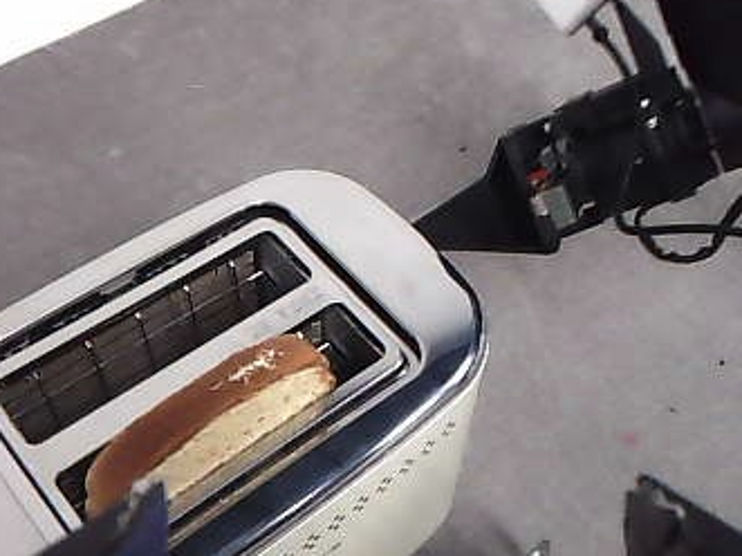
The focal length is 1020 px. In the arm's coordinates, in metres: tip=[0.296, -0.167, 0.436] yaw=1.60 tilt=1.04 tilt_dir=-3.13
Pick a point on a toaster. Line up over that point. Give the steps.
Toaster: pixel (319, 534)
Spot straight below the gripper: below the picture
Error right in the picture ≈ -0.028 m
Error up in the picture ≈ 0.131 m
Picture right, in the arm's axes = (cos(yaw), sin(yaw)) = (cos(1.60), sin(1.60)) = (-0.029, 1.000)
Picture up, in the arm's axes = (-sin(yaw), cos(yaw)) = (-1.000, -0.029)
Move = error right * picture right + error up * picture up = -0.028 * (-0.029, 1.000) + 0.131 * (-1.000, -0.029) = (-0.130, -0.032) m
Goal = tip + move = (0.296, -0.167) + (-0.130, -0.032) = (0.166, -0.199) m
Distance to move = sqrt((-0.130)^2 + (-0.032)^2) = 0.134 m
Lined up already (within 0.02 m)? 0.134 >= 0.02, so no
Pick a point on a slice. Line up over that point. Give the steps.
Slice: pixel (216, 420)
Spot straight below the gripper: below the picture
Error right in the picture ≈ -0.062 m
Error up in the picture ≈ 0.138 m
Picture right, in the arm's axes = (cos(yaw), sin(yaw)) = (cos(1.60), sin(1.60)) = (-0.029, 1.000)
Picture up, in the arm's axes = (-sin(yaw), cos(yaw)) = (-1.000, -0.029)
Move = error right * picture right + error up * picture up = -0.062 * (-0.029, 1.000) + 0.138 * (-1.000, -0.029) = (-0.136, -0.066) m
Goal = tip + move = (0.296, -0.167) + (-0.136, -0.066) = (0.160, -0.233) m
Distance to move = sqrt((-0.136)^2 + (-0.066)^2) = 0.151 m
Lined up already (within 0.02 m)? 0.151 >= 0.02, so no
